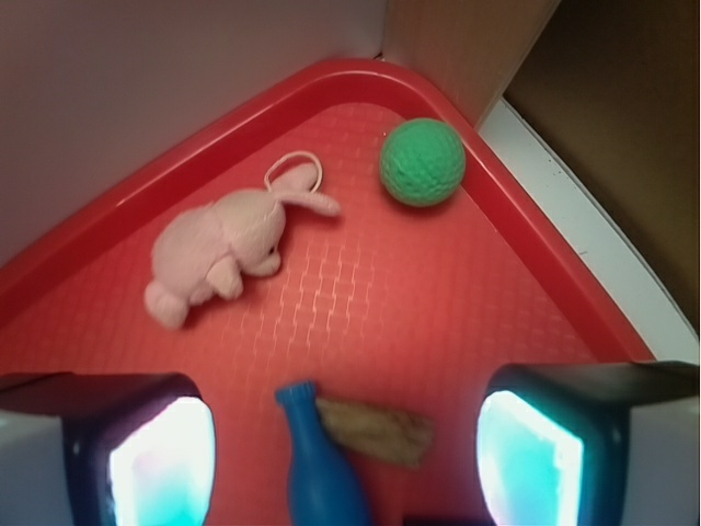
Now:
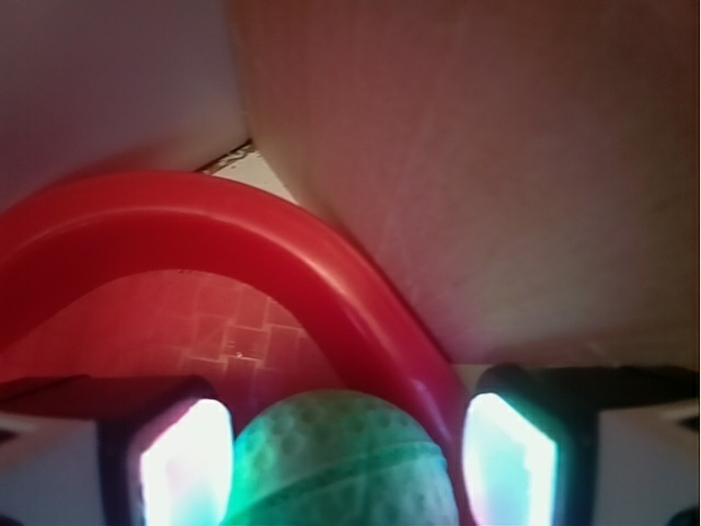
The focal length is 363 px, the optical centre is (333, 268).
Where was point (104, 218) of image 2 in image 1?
[336, 76]
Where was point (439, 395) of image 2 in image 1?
[467, 135]
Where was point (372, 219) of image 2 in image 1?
[441, 67]
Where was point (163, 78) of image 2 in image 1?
[360, 21]
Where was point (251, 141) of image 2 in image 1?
[381, 54]
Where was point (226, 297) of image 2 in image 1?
[377, 115]
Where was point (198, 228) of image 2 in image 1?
[371, 81]
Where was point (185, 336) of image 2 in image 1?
[362, 129]
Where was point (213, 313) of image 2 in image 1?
[372, 121]
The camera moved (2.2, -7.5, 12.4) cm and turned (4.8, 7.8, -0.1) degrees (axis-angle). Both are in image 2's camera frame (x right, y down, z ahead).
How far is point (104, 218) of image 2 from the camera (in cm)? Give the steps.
Same point in image 1: (336, 76)
Lens distortion: too large to triangulate
Depth ~ 7.1 cm
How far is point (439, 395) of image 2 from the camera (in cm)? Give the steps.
Same point in image 1: (467, 135)
Lens distortion: small
Corrected for the turn = (467, 135) rotated by (-4.8, -7.8, 0.1) degrees = (411, 173)
Parallax in y = 173 - 395 = -222 px
Pixels from centre = 173 - 268 = -95 px
Depth = (focal length * move down - pixels from centre * move ahead) / parallax = (363 * (-7.5) - (-95) * 12.4) / (-222) = (-2722.5 - (-1178)) / (-222) = -1544.5 / (-222) = 7.0 cm
